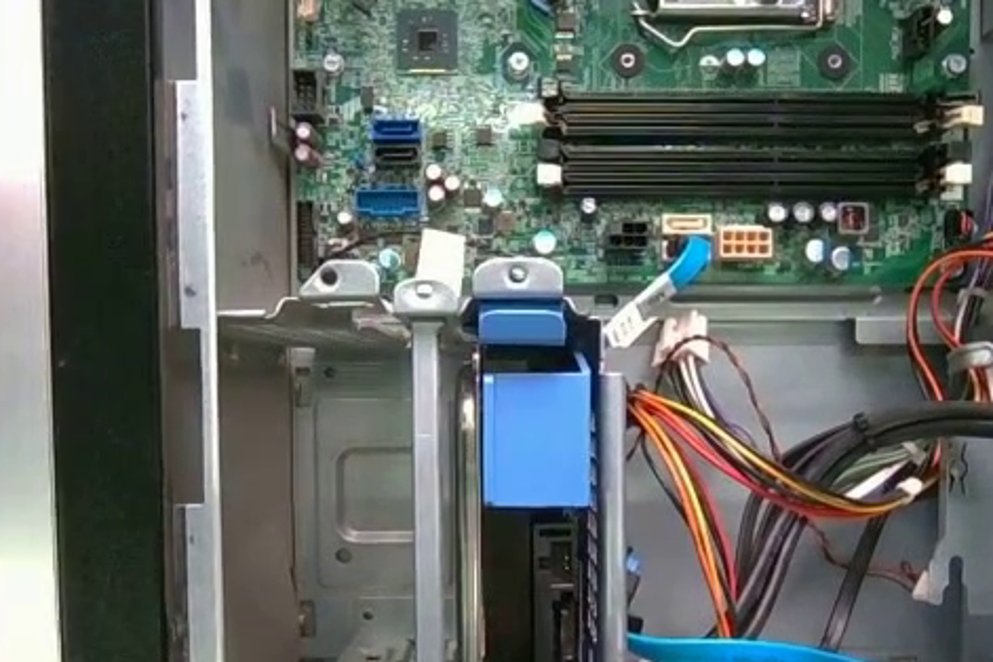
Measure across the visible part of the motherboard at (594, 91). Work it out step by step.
Real size: about 24.5 cm
Edge pixels: (289, 91), (966, 91)
Size in the image = 966 - 289 = 677 px
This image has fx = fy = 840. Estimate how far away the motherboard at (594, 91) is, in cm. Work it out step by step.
Distance = focal length * real size / size in the image = 840 * 24.5 / 677 = 30.4 cm
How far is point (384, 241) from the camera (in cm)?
30.1
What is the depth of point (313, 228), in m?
0.300
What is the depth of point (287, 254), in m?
0.302
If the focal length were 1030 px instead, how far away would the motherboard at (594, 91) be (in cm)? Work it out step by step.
Distance = focal length * real size / size in the image = 1030 * 24.5 / 677 = 37.3 cm
